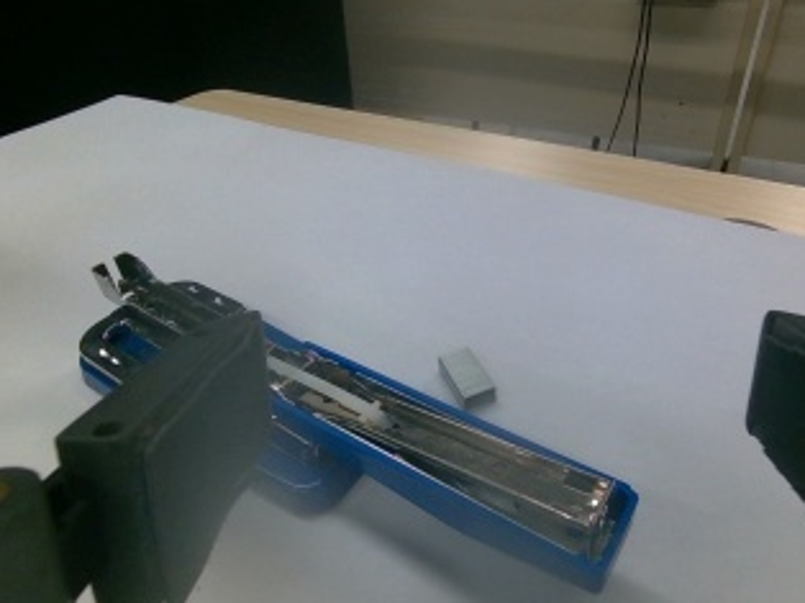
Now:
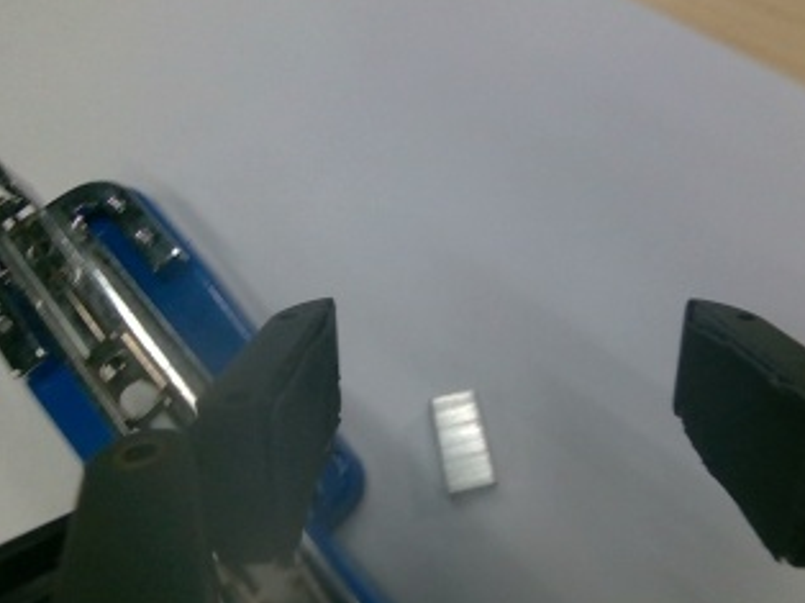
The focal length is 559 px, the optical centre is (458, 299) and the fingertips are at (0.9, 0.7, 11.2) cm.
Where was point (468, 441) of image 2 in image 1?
[473, 370]
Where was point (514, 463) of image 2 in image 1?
[513, 388]
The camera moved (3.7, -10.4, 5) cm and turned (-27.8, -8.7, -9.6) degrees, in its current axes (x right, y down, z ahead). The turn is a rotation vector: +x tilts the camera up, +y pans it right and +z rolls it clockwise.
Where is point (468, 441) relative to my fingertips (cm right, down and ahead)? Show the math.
Match in image 1: (473, 370)
Lens distortion: small
Without the rotation = (473, 370) rotated by (27.8, 8.7, 9.6) degrees = (575, 99)
Parallax in y = 99 - 441 = -342 px
Pixels from centre = 99 - 299 = -200 px
Depth = (focal length * move down - pixels from centre * move ahead) / parallax = (559 * (-10.4) - (-200) * 5) / (-342) = (-5813.6 - (-1000)) / (-342) = -4813.6 / (-342) = 14.1 cm
Right of the camera = (x - centre x) * depth / focal length = (468 - 458) * 14.1 / 559 = 0.3 cm
Down from the camera = (y - centre y) * depth / focal length = (441 - 299) * 14.1 / 559 = 3.6 cm
Offset = (right, down, depth) - fingertips = (0.3, 3.6, 14.1) - (0.9, 0.7, 11.2) = (-0.6, 2.9, 2.9) cm
Between the fingers? no
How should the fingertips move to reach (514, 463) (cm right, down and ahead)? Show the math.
Match in image 1: (513, 388)
Lens distortion: small
Without the rotation = (513, 388) rotated by (27.8, 8.7, 9.6) degrees = (613, 125)
Parallax in y = 125 - 463 = -338 px
Pixels from centre = 125 - 299 = -174 px
Depth = (focal length * move down - pixels from centre * move ahead) / parallax = (559 * (-10.4) - (-174) * 5) / (-338) = (-5813.6 - (-870)) / (-338) = -4943.6 / (-338) = 14.6 cm
Right of the camera = (x - centre x) * depth / focal length = (514 - 458) * 14.6 / 559 = 1.5 cm
Down from the camera = (y - centre y) * depth / focal length = (463 - 299) * 14.6 / 559 = 4.3 cm
Offset = (right, down, depth) - fingertips = (1.5, 4.3, 14.6) - (0.9, 0.7, 11.2) = (0.6, 3.6, 3.4) cm
Between the fingers? no
